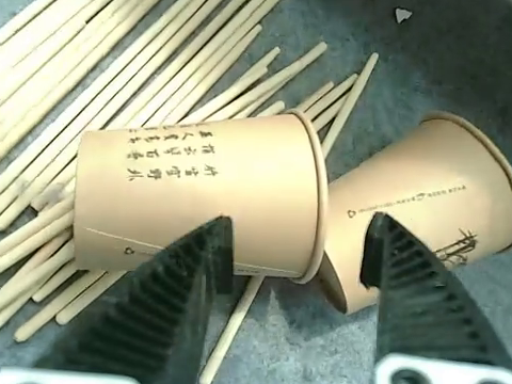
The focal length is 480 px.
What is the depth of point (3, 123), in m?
0.21
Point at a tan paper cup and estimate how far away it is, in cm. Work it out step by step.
Pixel: (152, 185)
Opposite edges: (76, 183), (327, 199)
Span in the image = sqrt((327 - 76)^2 + (199 - 183)^2) = 252 px
Actual span ≈ 9.3 cm
Distance = focal length * actual span / span in the image = 480 * 9.3 / 252 = 17.7 cm
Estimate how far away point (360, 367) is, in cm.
23.7
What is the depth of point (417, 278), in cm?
10.2
